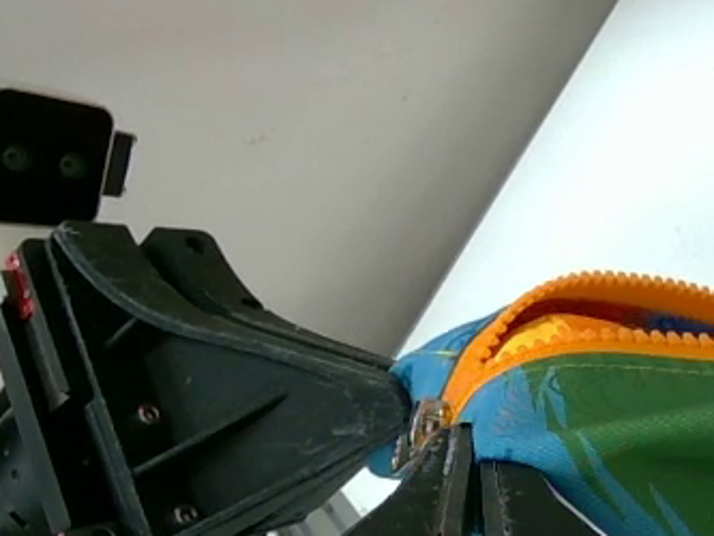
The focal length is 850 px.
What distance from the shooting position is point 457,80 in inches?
31.89

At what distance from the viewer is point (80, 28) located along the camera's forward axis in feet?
2.333

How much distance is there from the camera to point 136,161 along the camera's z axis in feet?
2.456

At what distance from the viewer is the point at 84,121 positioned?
0.291 metres

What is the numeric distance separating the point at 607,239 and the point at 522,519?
0.513m

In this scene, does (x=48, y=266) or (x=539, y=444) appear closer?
(x=539, y=444)

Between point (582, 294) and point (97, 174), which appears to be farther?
point (97, 174)

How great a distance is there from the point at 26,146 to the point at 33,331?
0.212ft

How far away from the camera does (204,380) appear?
23.1 centimetres

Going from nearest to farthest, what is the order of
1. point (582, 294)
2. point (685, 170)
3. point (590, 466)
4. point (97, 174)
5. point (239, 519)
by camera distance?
point (590, 466), point (582, 294), point (239, 519), point (97, 174), point (685, 170)

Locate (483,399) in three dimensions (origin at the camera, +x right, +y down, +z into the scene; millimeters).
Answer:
(22, 23, 147)

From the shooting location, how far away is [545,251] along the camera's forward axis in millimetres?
634

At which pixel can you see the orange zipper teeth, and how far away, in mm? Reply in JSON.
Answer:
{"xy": [697, 307], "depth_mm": 172}

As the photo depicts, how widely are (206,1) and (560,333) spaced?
0.639 meters

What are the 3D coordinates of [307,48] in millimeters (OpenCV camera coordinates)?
(-40, -191, 766)

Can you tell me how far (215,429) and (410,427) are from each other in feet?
0.191

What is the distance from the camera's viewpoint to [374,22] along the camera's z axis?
77.6 centimetres

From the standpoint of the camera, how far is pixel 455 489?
0.354ft
